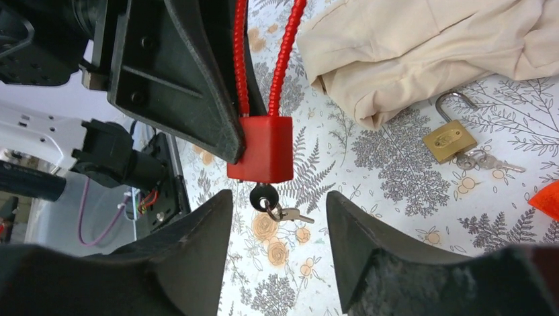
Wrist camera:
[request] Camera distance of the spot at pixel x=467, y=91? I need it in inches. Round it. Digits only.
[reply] 12
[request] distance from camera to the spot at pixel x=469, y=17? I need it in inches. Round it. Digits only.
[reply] 11
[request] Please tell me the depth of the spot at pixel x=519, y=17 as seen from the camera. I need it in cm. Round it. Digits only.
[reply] 24
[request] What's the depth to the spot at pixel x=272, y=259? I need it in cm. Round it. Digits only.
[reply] 35
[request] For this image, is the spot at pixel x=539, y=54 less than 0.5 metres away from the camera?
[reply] Yes.
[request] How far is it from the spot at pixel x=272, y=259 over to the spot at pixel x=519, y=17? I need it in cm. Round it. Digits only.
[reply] 34
